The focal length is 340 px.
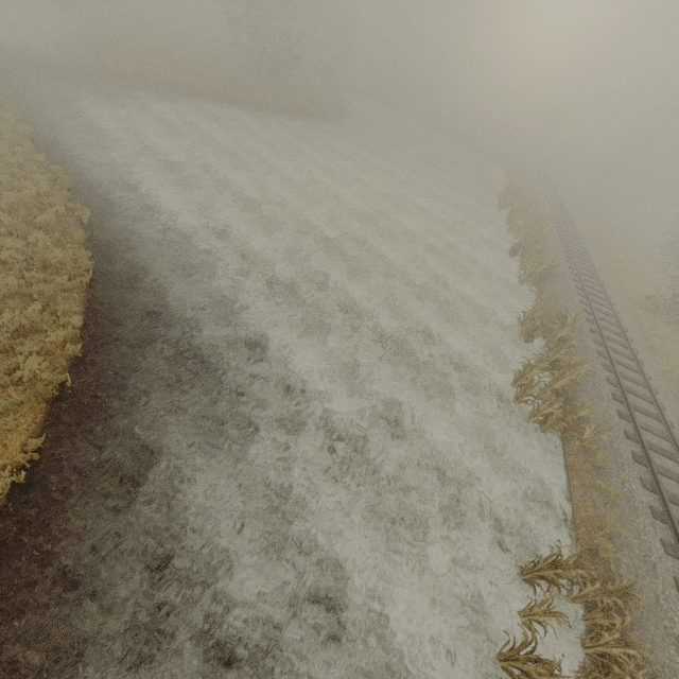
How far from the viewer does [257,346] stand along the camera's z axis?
11.3 metres

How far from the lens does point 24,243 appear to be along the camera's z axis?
10805 mm

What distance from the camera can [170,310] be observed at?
11.2 meters

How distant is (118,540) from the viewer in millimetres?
6660

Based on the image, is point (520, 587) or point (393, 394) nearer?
point (520, 587)

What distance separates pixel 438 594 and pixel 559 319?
14.6 metres

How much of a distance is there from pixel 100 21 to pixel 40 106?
27.9 meters

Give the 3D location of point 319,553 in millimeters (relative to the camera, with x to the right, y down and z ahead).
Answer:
(-439, 4787, 7602)

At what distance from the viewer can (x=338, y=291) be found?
1503 cm

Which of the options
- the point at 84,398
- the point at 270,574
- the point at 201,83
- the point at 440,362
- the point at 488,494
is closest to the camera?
the point at 270,574

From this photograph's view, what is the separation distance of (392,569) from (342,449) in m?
3.03

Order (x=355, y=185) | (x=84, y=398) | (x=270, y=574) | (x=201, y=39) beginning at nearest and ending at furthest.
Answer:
(x=270, y=574) < (x=84, y=398) < (x=355, y=185) < (x=201, y=39)

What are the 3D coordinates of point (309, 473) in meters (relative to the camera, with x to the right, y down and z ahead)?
(-0.78, 3.48, 8.80)

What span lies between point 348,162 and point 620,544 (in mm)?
29144

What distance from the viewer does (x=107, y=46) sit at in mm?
30516

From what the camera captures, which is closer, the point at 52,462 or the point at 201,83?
the point at 52,462

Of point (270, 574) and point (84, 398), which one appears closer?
point (270, 574)

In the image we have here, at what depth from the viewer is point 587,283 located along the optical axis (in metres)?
21.8

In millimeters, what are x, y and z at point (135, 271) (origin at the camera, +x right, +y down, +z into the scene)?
(-7223, -2420, 12008)
